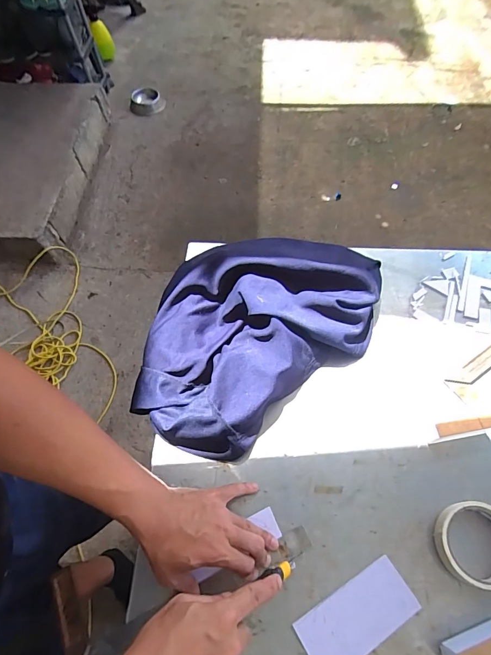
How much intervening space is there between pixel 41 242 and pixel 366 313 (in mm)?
1520

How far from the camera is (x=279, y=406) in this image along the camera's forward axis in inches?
21.08

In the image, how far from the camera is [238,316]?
1.878 ft

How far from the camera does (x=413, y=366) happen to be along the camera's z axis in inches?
22.13

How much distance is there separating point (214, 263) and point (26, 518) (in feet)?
1.43

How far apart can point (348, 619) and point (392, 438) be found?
223mm

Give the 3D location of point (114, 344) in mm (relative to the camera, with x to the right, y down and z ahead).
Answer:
(-520, 71, 1500)

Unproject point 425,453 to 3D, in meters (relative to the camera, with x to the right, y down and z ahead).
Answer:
(0.244, 0.171, 0.502)

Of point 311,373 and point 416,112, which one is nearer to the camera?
point 311,373

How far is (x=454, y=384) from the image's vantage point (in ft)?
1.78

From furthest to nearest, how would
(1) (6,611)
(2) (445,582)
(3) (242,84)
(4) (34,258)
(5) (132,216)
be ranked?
1. (3) (242,84)
2. (5) (132,216)
3. (4) (34,258)
4. (1) (6,611)
5. (2) (445,582)

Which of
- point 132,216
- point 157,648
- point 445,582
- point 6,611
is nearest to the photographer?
point 157,648

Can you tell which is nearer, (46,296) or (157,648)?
(157,648)

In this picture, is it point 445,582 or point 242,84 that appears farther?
point 242,84

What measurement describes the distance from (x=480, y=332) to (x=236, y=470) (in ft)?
1.41

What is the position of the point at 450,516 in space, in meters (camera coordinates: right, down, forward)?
(0.248, 0.229, 0.444)

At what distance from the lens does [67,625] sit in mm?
427

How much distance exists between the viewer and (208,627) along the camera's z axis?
312mm

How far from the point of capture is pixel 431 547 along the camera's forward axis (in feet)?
1.48

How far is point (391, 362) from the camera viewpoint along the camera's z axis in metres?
0.56

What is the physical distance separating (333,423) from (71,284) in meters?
1.50

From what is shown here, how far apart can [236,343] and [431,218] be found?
1.51m

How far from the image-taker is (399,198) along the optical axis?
1.77 m
